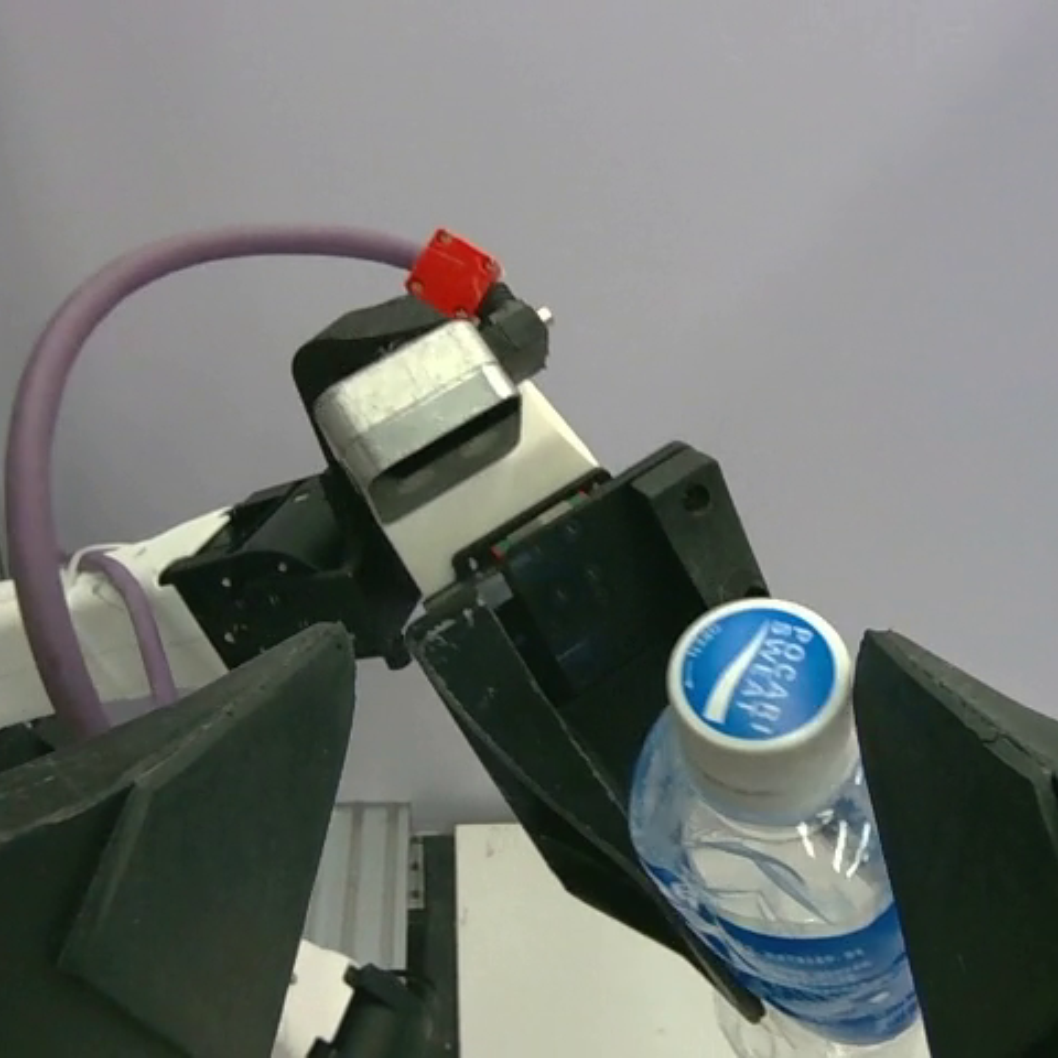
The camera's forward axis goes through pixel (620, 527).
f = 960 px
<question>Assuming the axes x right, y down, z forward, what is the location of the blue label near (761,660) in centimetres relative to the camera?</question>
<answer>(2.2, 2.1, 15.2)</answer>
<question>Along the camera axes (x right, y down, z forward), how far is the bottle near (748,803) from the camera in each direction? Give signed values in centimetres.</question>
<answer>(2.1, 4.5, 15.5)</answer>
